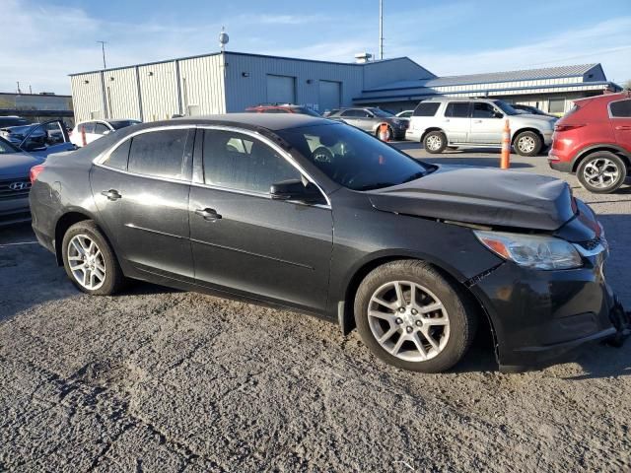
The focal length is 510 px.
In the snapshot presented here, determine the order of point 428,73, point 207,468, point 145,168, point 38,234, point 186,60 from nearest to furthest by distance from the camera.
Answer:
point 207,468, point 145,168, point 38,234, point 186,60, point 428,73

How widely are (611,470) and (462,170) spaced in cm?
245

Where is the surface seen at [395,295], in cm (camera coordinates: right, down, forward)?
(50, 36, 317)

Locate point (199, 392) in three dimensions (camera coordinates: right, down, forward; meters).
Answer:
(-0.68, 0.92, 3.00)

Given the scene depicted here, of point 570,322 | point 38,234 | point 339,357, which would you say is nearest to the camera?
point 570,322

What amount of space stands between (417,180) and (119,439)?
2531 mm

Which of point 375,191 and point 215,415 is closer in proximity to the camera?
point 215,415

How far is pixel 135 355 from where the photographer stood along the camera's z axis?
3484 millimetres

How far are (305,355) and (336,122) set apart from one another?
2174 mm

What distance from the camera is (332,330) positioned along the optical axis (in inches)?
150

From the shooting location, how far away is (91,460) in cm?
244

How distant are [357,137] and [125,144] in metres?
1.99

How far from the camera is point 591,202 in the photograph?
25.3 feet

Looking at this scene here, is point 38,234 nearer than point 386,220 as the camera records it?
No

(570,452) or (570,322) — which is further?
(570,322)

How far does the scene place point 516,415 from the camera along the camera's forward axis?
271 cm

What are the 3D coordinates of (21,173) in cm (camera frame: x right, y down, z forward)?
(-401, -85, 698)

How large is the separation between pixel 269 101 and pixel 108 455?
33626mm

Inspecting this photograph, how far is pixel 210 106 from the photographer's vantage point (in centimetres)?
3319

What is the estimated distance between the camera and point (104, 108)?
41.0 meters

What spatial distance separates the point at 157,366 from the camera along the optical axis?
3324 millimetres

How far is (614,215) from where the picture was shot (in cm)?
686

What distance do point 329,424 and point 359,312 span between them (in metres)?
0.79
